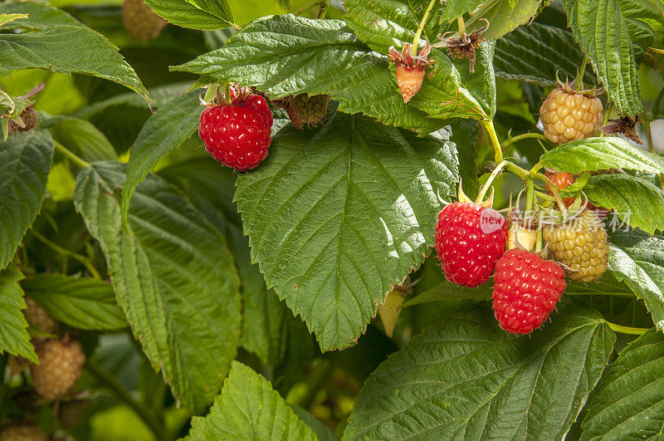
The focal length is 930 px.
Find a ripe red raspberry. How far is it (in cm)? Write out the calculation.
Location: (470, 242)
Endpoints: (467, 286), (471, 203)
Apparent size = √((471 − 467)² + (286 − 203)²) = 83 px
Real size ≈ 2.1 cm
Distance from the camera = focal length × real size ÷ apparent size = 930 × 2.1 ÷ 83 = 23.5 cm
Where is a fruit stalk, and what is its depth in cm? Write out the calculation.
Location: (626, 329)
Endpoints: (604, 322), (649, 330)
Apparent size = √((649 − 604)² + (330 − 322)²) = 46 px
Real size ≈ 1.3 cm
Distance from the camera = focal length × real size ÷ apparent size = 930 × 1.3 ÷ 46 = 26.3 cm
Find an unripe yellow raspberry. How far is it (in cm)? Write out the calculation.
Location: (580, 246)
Endpoints: (566, 223), (598, 277)
Apparent size = √((598 − 566)² + (277 − 223)²) = 63 px
Real size ≈ 1.6 cm
Distance from the camera = focal length × real size ÷ apparent size = 930 × 1.6 ÷ 63 = 23.6 cm
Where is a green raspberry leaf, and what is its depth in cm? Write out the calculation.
Location: (311, 69)
Endpoints: (177, 66), (443, 121)
Apparent size = √((443 − 177)² + (121 − 66)²) = 272 px
Real size ≈ 7.0 cm
Distance from the camera = focal length × real size ÷ apparent size = 930 × 7.0 ÷ 272 = 23.9 cm
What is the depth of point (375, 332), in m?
0.34
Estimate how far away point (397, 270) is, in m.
0.24
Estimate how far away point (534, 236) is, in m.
0.24
